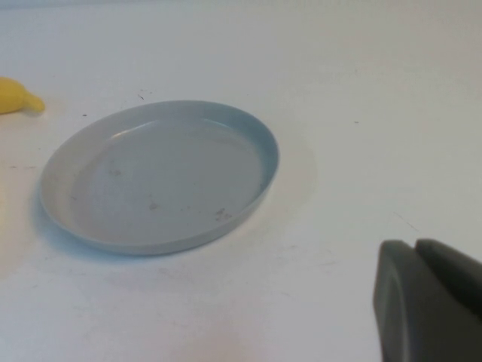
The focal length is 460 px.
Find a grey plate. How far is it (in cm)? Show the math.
Pixel: (160, 177)
Edges: (44, 207), (277, 149)
Span in the image = √((277 - 44)² + (207 - 149)²) = 240 px
Physical span ≈ 19.1 cm
Distance = focal length × physical span / span in the image = 460 × 19.1 / 240 = 36.6 cm
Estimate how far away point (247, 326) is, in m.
0.278
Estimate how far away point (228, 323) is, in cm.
28.1
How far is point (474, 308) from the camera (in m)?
0.085
